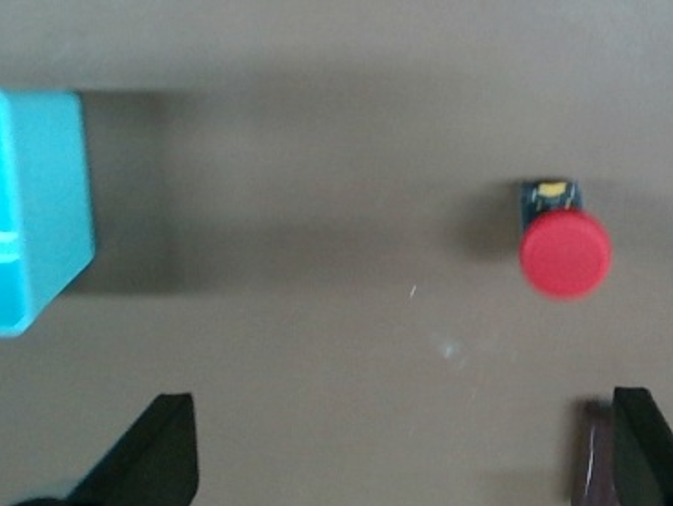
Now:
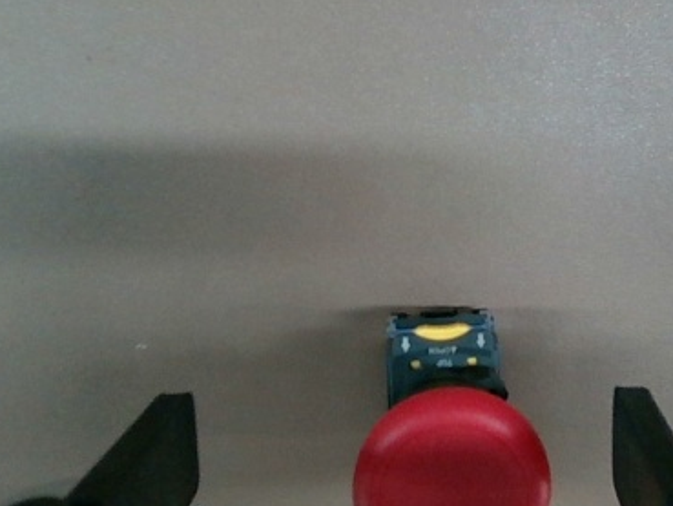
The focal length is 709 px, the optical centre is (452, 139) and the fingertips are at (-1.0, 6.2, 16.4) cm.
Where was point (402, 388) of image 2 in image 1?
[533, 215]
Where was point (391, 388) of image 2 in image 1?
[526, 219]
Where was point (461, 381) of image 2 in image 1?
[565, 210]
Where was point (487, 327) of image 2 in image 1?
[577, 187]
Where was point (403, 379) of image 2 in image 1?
[534, 213]
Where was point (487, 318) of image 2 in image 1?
[576, 183]
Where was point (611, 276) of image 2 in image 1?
[645, 160]
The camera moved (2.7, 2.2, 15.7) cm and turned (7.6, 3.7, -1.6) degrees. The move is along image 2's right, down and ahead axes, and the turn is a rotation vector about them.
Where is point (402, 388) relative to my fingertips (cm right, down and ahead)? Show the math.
In image 1: (533, 215)
Lens distortion: small
Corrected for the turn = (533, 215) rotated by (-7.6, -3.7, 1.6) degrees = (485, 313)
Parallax in x = 485 - 402 = 83 px
Pixels from centre = 485 - 452 = 33 px
Depth = (focal length * move right - pixels from centre * move ahead) / parallax = (709 * 2.7 - 33 * 15.7) / 83 = (1914.3 - 518.1) / 83 = 1396.2 / 83 = 16.8 cm
Right of the camera = (x - centre x) * depth / focal length = (402 - 452) * 16.8 / 709 = -1.2 cm
Down from the camera = (y - centre y) * depth / focal length = (388 - 139) * 16.8 / 709 = 5.9 cm
Offset = (right, down, depth) - fingertips = (-1.2, 5.9, 16.8) - (-1.0, 6.2, 16.4) = (-0.2, -0.3, 0.4) cm
Is that point where the fingertips would close? yes
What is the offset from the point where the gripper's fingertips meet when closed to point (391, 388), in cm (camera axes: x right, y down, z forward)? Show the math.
In image 1: (526, 219)
Lens distortion: small
Corrected for the turn = (526, 219) rotated by (-7.6, -3.7, 1.6) degrees = (478, 317)
Parallax in x = 478 - 391 = 87 px
Pixels from centre = 478 - 452 = 26 px
Depth = (focal length * move right - pixels from centre * move ahead) / parallax = (709 * 2.7 - 26 * 15.7) / 87 = (1914.3 - 408.2) / 87 = 1506.1 / 87 = 17.3 cm
Right of the camera = (x - centre x) * depth / focal length = (391 - 452) * 17.3 / 709 = -1.5 cm
Down from the camera = (y - centre y) * depth / focal length = (388 - 139) * 17.3 / 709 = 6.1 cm
Offset = (right, down, depth) - fingertips = (-1.5, 6.1, 17.3) - (-1.0, 6.2, 16.4) = (-0.5, -0.1, 0.9) cm
Is that point where the fingertips would close? maybe
